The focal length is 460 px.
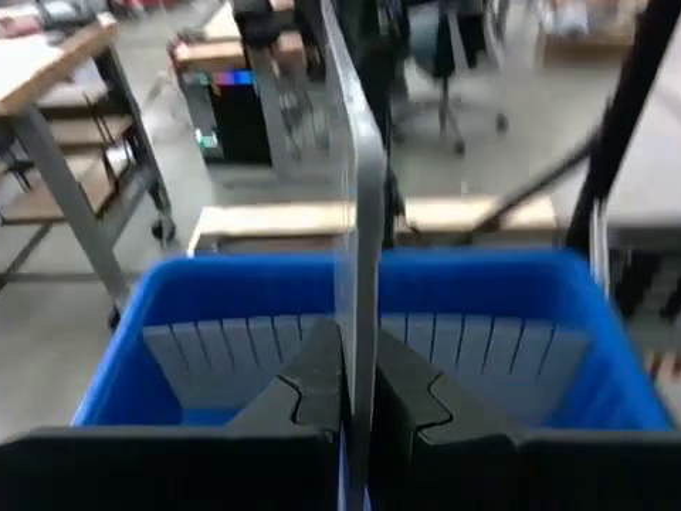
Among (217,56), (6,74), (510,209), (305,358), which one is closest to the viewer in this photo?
(305,358)

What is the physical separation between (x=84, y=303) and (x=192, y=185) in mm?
944

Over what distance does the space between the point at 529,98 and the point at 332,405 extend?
3.431m

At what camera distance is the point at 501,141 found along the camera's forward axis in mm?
2729

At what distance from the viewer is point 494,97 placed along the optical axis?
3138mm

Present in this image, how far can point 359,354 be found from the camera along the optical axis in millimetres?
69

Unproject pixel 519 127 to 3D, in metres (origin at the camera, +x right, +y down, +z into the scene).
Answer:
(1.065, -0.767, 2.832)

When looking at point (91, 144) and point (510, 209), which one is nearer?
point (510, 209)

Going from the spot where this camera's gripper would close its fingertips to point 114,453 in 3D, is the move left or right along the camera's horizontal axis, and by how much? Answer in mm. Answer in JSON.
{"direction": "left", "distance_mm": 18}

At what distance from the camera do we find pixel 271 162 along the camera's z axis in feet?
8.777

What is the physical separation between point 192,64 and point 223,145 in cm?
62.1

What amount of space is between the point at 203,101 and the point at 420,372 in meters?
2.728

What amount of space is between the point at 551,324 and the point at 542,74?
3.261 meters

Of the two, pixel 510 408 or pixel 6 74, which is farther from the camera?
pixel 6 74

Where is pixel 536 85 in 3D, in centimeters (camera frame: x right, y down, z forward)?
(131.8, -114.4, 320.5)

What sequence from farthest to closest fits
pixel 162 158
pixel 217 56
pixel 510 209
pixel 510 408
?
pixel 162 158
pixel 217 56
pixel 510 209
pixel 510 408

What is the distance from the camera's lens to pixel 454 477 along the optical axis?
50 mm

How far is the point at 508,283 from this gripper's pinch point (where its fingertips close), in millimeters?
531

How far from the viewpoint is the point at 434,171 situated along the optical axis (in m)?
2.562

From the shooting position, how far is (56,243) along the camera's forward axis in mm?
2287

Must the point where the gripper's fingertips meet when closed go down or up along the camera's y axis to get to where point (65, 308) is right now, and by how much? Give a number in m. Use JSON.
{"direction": "down", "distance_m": 0.215}

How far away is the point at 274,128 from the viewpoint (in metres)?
2.414

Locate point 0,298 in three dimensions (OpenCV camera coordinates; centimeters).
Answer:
(-157.9, 20.1, 200.1)

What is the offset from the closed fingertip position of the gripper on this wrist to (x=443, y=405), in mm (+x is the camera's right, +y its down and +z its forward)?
(13, 1, -45)

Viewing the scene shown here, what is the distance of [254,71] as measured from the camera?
2.157 meters

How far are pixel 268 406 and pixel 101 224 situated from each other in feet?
5.989

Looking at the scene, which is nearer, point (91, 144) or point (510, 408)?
point (510, 408)
